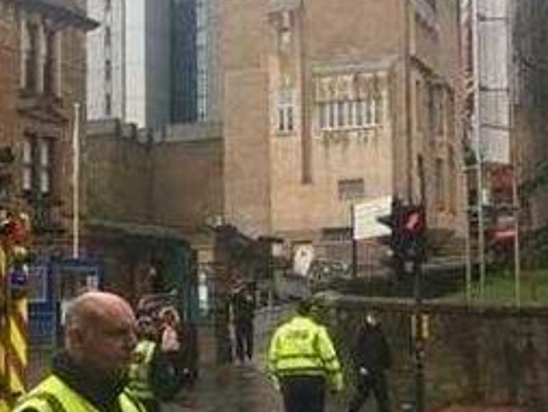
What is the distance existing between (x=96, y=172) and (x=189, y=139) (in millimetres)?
7954

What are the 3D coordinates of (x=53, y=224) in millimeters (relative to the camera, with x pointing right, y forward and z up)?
(-6869, 42844, -572)

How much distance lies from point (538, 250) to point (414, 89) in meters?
24.7

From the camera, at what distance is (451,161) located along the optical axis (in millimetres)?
73075

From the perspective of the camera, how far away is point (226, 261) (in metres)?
42.9

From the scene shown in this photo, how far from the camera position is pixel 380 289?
117ft

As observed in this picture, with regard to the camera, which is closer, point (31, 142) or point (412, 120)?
point (31, 142)

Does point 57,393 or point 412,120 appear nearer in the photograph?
point 57,393

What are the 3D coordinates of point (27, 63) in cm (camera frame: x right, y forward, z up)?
(-785, 4391, 451)

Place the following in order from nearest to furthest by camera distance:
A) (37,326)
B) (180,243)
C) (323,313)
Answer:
1. (323,313)
2. (37,326)
3. (180,243)

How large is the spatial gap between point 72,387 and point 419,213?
18277 millimetres

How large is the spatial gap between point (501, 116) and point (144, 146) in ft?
60.7

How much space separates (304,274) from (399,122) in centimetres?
2520

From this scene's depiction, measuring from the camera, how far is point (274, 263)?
52173mm

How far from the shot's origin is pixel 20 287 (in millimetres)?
7842

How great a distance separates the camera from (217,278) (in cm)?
4052

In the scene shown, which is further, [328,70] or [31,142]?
[328,70]

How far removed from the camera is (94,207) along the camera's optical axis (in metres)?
64.5

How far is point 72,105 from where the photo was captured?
46.0m

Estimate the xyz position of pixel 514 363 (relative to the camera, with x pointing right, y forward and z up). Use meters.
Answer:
(4.24, 24.47, -2.77)

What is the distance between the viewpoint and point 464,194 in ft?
234

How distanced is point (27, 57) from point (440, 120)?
3291 centimetres

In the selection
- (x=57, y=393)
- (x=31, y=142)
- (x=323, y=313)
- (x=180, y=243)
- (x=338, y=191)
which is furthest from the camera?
(x=338, y=191)
